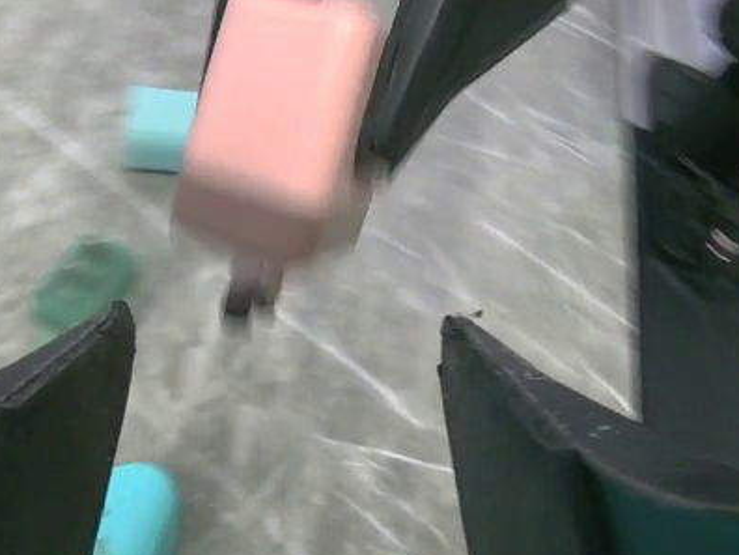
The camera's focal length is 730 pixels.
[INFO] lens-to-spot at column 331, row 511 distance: 29.9 cm.
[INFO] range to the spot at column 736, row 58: 41.5 cm.
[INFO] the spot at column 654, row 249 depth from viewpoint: 43.8 cm.
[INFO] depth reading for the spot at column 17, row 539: 9.3 cm.
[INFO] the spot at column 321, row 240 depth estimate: 12.3 cm.
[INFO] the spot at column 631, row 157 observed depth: 48.5 cm.
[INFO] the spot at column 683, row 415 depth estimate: 37.4 cm.
